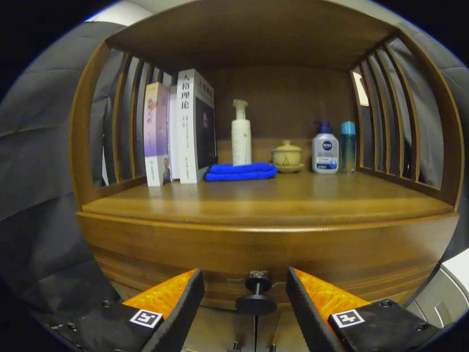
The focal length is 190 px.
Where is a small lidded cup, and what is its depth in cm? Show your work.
Pixel: (287, 155)
Opposite edges: (271, 156), (302, 156)
Apparent size = 302 - 271 = 31 px
Real size ≈ 6.9 cm
Depth = focal length · real size / apparent size = 190 · 6.9 / 31 = 42.3 cm
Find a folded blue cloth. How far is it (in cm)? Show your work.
Pixel: (240, 171)
Opposite edges: (206, 173), (277, 170)
Apparent size = √((277 - 206)² + (173 - 170)²) = 71 px
Real size ≈ 13.4 cm
Depth = focal length · real size / apparent size = 190 · 13.4 / 71 = 35.9 cm
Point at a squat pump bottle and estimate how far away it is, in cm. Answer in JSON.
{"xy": [325, 149], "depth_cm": 37.6}
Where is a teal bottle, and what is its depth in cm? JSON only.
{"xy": [348, 145], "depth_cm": 37.0}
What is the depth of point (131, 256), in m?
0.17
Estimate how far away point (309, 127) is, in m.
0.45
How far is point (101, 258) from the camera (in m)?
0.19
